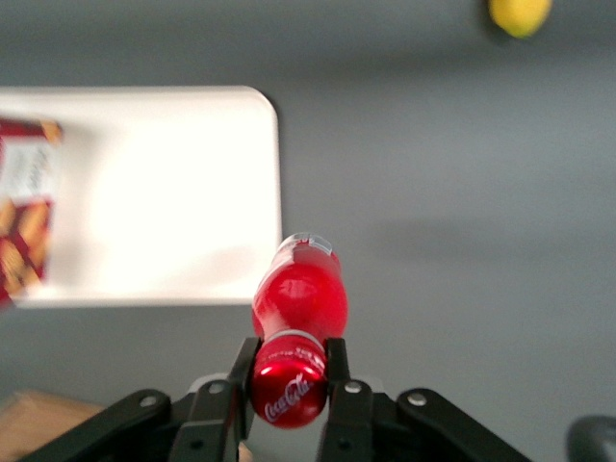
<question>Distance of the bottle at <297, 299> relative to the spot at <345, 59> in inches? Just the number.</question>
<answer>14.0</answer>
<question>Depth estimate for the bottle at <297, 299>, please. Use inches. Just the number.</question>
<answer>6.4</answer>
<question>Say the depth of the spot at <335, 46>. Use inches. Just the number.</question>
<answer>16.8</answer>
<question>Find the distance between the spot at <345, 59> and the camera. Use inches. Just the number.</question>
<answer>16.9</answer>
